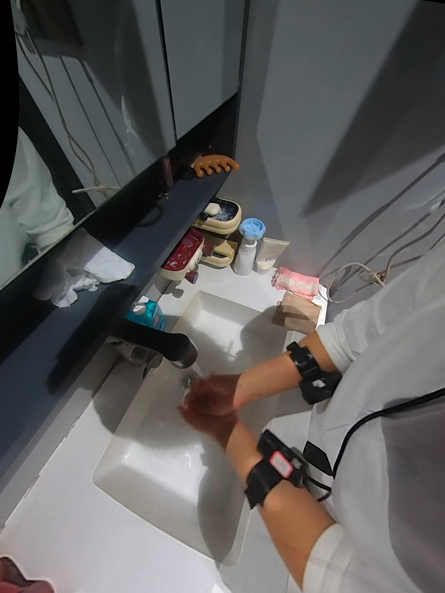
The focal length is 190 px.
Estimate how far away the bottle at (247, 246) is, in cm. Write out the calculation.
Edges: (255, 218), (237, 274)
True size: about 18.7 cm
Size in pixels = sqrt((255 - 237)^2 + (274 - 218)^2) = 59 px
Depth = focal length * true size / size in pixels = 190 * 18.7 / 59 = 60.2 cm
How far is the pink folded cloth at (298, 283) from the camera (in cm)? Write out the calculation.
Edges: (273, 276), (318, 291)
True size: about 16.0 cm
Size in pixels = sqrt((318 - 273)^2 + (291 - 276)^2) = 47 px
Depth = focal length * true size / size in pixels = 190 * 16.0 / 47 = 64.7 cm
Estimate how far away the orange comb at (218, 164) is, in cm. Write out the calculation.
Edges: (192, 168), (234, 160)
True size: about 9.2 cm
Size in pixels = sqrt((234 - 192)^2 + (168 - 160)^2) = 43 px
Depth = focal length * true size / size in pixels = 190 * 9.2 / 43 = 40.7 cm
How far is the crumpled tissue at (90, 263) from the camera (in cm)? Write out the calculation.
Edges: (102, 243), (57, 307)
True size: about 9.8 cm
Size in pixels = sqrt((102 - 57)^2 + (307 - 243)^2) = 78 px
Depth = focal length * true size / size in pixels = 190 * 9.8 / 78 = 23.9 cm
